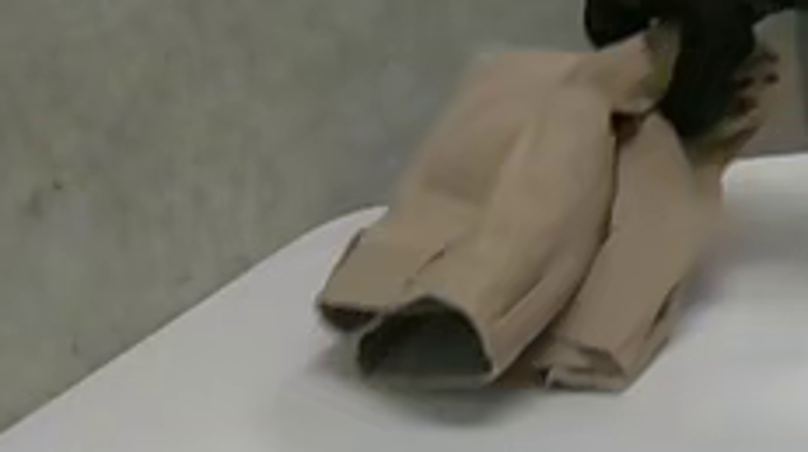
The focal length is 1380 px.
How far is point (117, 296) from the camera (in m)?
0.851
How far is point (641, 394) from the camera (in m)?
0.566
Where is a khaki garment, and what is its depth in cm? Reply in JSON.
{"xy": [550, 222], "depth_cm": 58.1}
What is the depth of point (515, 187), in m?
0.590
